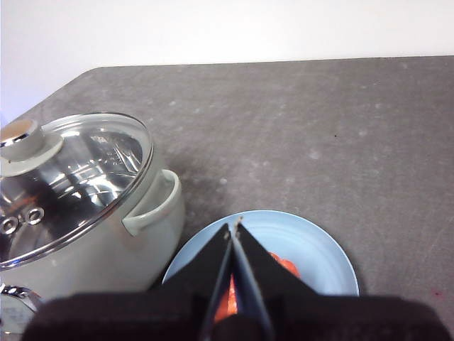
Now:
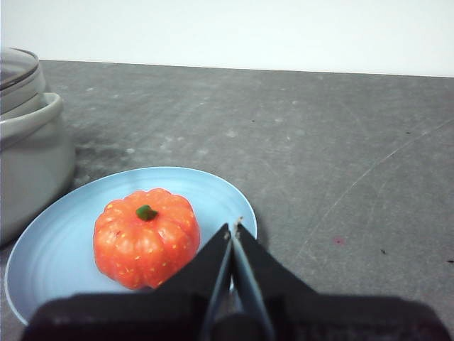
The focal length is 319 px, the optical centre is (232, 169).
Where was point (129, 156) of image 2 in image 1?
[223, 188]
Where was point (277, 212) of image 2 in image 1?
[372, 257]
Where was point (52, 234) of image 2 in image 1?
hidden
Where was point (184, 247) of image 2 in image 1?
hidden
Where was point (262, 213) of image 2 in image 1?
[358, 258]
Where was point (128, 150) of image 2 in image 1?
[221, 180]
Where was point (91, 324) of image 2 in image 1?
on the gripper
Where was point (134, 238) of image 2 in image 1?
hidden
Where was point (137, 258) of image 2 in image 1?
hidden
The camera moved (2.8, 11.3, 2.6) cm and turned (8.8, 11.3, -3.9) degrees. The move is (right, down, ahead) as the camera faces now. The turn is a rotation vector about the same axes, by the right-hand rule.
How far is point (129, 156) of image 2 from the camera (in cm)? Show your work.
Same point in image 1: (223, 188)
Lens distortion: small
With the camera's turn undone = (223, 188) rotated by (-8.8, -11.3, 3.9) degrees = (155, 236)
Parallax in y = 236 - 156 = 80 px
Pixels from centre = 236 - 169 = 67 px
Depth = (focal length * move down - pixels from centre * move ahead) / parallax = (319 * 11.3 - 67 * 2.6) / 80 = (3604.7 - 174.2) / 80 = 3430.5 / 80 = 42.9 cm
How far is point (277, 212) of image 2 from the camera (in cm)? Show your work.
Same point in image 1: (372, 257)
Lens distortion: small
With the camera's turn undone = (372, 257) rotated by (-8.8, -11.3, 3.9) degrees = (300, 312)
Parallax in y = 312 - 212 = 100 px
Pixels from centre = 312 - 169 = 143 px
Depth = (focal length * move down - pixels from centre * move ahead) / parallax = (319 * 11.3 - 143 * 2.6) / 100 = (3604.7 - 371.8) / 100 = 3232.9 / 100 = 32.3 cm
